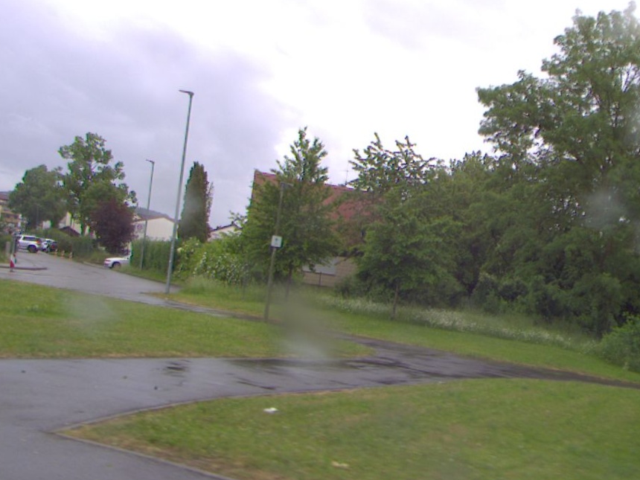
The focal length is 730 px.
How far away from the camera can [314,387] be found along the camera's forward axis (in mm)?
11127

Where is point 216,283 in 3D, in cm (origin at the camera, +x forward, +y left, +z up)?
(3510, 464, -196)

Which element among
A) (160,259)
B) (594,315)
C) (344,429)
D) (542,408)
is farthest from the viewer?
(160,259)

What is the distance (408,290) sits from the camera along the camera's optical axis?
120 feet

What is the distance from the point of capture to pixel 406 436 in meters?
7.30

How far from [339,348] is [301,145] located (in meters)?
19.0

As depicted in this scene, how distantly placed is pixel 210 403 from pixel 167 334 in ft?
22.6

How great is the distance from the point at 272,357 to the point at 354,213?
3859cm

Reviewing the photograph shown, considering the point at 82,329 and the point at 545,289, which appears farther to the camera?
the point at 545,289

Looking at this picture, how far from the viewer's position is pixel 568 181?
31.1 metres

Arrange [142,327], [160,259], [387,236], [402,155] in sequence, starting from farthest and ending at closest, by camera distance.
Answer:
[160,259] → [402,155] → [387,236] → [142,327]

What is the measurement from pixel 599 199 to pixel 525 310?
23.0 feet

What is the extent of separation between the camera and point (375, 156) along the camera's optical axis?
49462mm

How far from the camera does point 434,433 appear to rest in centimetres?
800

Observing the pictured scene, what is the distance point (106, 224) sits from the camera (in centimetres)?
7798

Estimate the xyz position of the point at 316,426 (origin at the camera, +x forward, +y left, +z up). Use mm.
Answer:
(7554, 28, -1851)

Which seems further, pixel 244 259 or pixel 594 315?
pixel 594 315

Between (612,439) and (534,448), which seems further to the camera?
(612,439)

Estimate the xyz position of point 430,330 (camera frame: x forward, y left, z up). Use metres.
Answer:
(29.75, -4.57, -3.54)

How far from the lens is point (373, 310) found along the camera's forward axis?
32.9 m

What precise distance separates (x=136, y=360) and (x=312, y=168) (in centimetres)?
2341

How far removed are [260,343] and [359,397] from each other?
6387mm

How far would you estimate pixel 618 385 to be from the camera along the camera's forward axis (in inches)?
747
